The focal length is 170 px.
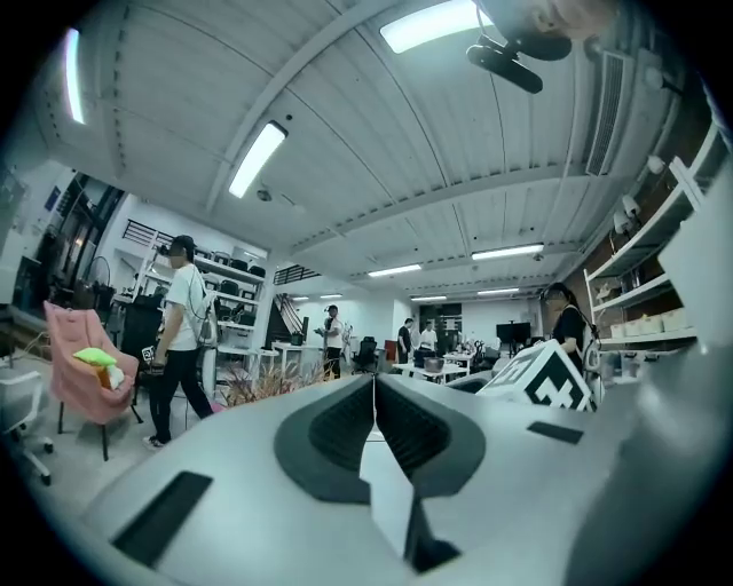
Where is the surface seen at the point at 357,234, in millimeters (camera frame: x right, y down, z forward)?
(-202, -1037, 3013)

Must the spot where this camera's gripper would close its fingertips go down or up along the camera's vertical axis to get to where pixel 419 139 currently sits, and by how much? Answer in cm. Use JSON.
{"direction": "up", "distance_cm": 151.6}

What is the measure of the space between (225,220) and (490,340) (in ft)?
23.020

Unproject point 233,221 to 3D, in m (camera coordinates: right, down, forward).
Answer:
(-2.530, -1.307, 2.594)

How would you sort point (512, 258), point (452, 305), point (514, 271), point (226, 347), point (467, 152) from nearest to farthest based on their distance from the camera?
point (467, 152), point (226, 347), point (512, 258), point (514, 271), point (452, 305)

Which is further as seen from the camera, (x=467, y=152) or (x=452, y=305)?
(x=452, y=305)

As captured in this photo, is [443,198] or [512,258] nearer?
[443,198]

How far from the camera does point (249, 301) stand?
2517 millimetres

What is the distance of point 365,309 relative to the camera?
494.2 cm

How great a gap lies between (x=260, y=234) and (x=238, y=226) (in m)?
0.457

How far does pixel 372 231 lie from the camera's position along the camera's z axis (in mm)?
2907

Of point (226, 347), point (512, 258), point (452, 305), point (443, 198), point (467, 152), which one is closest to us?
point (467, 152)

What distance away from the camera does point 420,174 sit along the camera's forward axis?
1711mm

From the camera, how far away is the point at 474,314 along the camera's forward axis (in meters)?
4.537

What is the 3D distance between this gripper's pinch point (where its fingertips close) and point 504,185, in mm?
2278

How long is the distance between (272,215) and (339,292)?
282.2cm

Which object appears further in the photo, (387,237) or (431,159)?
(387,237)

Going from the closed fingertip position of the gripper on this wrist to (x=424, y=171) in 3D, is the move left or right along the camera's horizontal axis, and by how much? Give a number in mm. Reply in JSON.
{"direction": "right", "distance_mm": 612}

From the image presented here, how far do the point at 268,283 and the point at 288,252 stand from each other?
0.810 meters

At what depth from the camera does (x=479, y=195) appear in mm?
1619

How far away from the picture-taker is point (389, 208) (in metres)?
2.252

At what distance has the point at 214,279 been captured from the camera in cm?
228.7

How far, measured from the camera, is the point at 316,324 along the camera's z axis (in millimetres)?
5031

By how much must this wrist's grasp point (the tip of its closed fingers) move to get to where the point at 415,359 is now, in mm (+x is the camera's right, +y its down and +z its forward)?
(561, 796, 1904)

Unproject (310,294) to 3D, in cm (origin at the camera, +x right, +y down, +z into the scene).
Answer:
(-180.0, 10.1, 518.3)

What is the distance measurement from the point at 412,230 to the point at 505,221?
4.981 feet

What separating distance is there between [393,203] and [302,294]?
4053 mm
